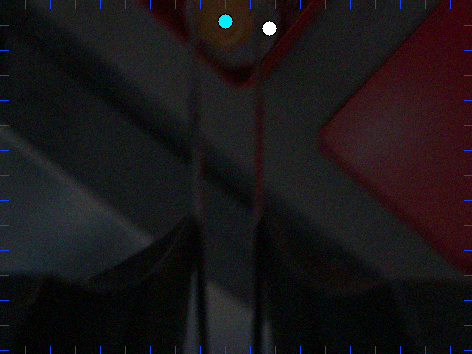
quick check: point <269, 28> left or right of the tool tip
right
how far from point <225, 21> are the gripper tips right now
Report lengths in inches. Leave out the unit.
4
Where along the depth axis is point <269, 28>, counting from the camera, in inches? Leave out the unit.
8
